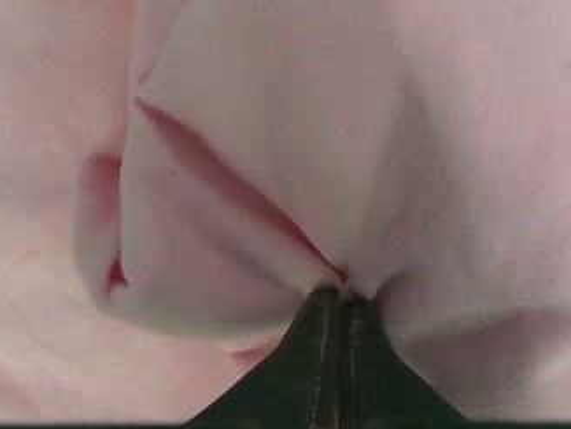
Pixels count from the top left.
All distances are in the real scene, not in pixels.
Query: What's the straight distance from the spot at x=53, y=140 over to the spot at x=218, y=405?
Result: 3.4 inches
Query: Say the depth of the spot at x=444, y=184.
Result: 4.8 inches
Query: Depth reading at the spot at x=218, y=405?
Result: 3.5 inches
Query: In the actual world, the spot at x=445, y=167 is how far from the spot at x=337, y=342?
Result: 1.5 inches
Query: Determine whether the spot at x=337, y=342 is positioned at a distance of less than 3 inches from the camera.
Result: no
